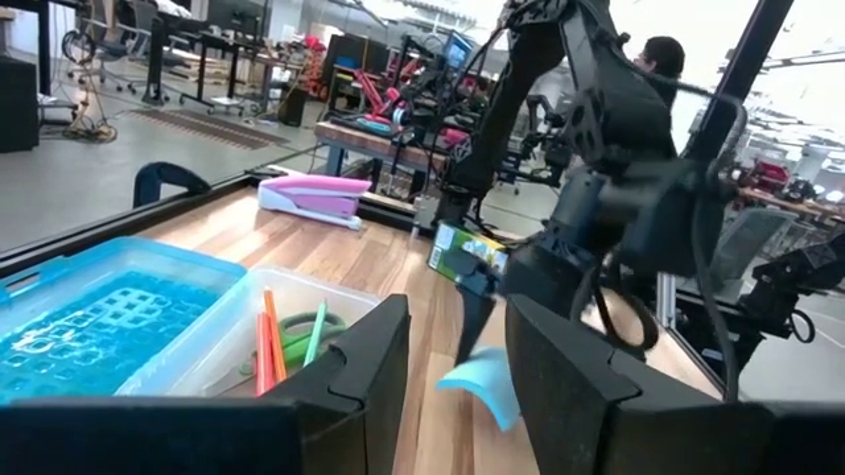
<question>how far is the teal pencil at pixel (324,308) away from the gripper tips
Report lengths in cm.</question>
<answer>About 33.3cm.</answer>
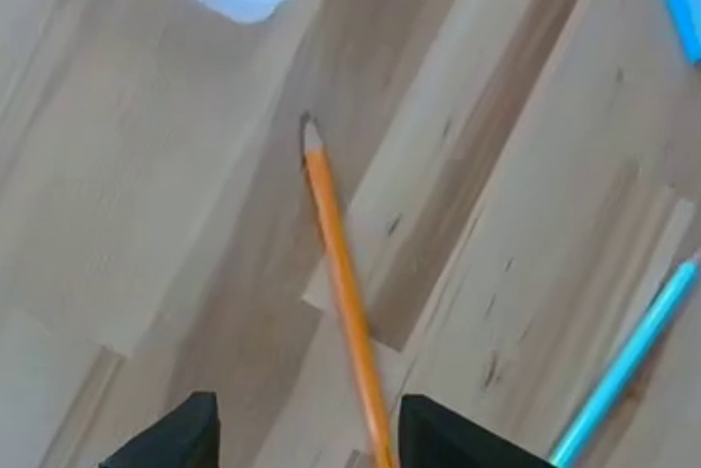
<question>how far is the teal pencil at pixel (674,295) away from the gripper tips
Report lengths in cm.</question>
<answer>About 20.8cm.</answer>
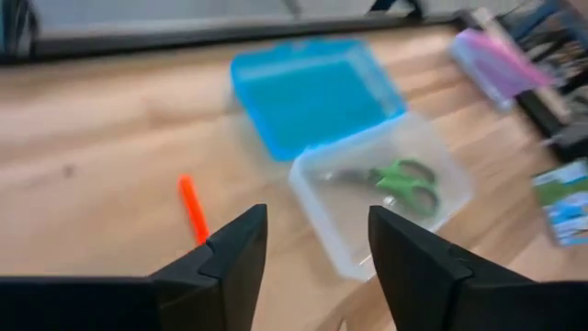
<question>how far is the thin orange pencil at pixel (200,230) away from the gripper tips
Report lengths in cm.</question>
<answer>About 18.7cm.</answer>
